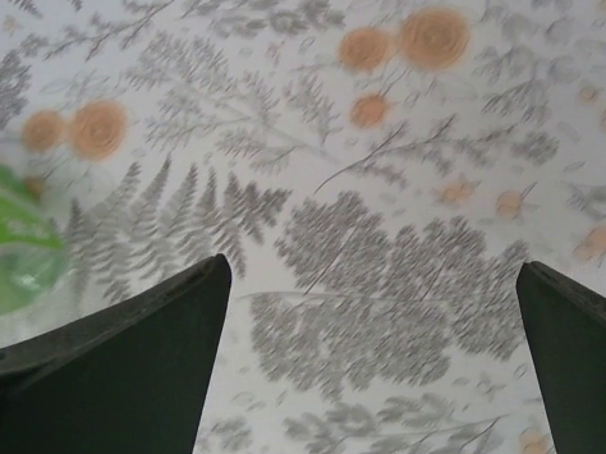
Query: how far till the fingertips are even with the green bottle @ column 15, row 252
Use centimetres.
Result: Around 6.7 centimetres forward.
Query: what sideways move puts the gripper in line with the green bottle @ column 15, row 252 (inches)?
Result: 7.4 inches left, more or less.
